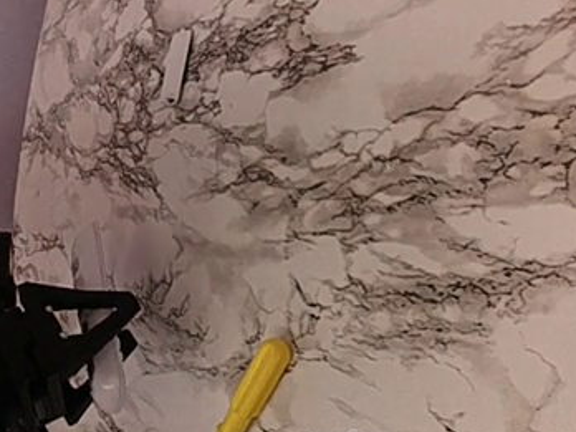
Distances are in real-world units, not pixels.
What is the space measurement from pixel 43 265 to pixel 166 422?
0.29 m

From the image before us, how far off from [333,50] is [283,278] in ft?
0.46

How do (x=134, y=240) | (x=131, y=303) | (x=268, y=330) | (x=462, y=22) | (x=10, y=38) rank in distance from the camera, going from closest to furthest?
(x=462, y=22)
(x=268, y=330)
(x=131, y=303)
(x=134, y=240)
(x=10, y=38)

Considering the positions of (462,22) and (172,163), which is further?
(172,163)

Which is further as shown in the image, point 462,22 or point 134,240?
point 134,240

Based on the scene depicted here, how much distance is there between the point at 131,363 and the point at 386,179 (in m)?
0.28

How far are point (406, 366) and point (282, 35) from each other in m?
0.22

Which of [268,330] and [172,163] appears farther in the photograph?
[172,163]

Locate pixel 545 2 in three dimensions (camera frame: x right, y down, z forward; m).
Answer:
(0.120, -0.102, 0.238)

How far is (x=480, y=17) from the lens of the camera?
262 mm

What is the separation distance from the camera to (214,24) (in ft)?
1.36

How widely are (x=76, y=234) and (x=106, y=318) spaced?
21.4 centimetres

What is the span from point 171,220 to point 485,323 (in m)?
0.26

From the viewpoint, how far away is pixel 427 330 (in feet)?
0.89

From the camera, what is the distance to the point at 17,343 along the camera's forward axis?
30.5cm

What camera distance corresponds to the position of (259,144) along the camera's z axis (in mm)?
367

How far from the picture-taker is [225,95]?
0.40 meters

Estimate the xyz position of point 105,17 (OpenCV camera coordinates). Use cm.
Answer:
(-19.2, -20.9, 55.6)

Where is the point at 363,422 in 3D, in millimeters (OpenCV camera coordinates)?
(40, 111, 291)

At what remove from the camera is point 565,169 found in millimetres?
228

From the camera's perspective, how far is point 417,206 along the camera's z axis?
28.1 centimetres

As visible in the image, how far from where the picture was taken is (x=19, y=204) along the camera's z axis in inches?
27.05

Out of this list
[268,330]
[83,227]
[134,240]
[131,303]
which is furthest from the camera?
[83,227]
